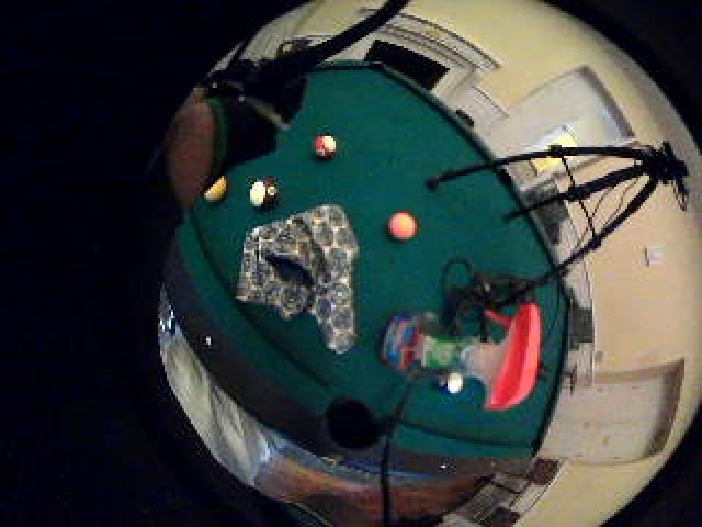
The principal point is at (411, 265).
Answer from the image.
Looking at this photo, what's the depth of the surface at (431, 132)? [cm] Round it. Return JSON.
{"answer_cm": 62}
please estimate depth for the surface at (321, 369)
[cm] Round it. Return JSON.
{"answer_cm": 25}
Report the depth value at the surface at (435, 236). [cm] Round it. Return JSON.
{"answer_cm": 45}
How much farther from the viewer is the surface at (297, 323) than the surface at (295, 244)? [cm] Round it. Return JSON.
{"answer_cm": 5}
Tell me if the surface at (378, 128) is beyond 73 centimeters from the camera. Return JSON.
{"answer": false}
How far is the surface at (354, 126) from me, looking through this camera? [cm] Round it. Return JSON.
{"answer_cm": 44}
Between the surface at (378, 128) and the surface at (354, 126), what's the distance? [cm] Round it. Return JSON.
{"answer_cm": 9}
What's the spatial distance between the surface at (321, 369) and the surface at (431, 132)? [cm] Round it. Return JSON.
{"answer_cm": 86}
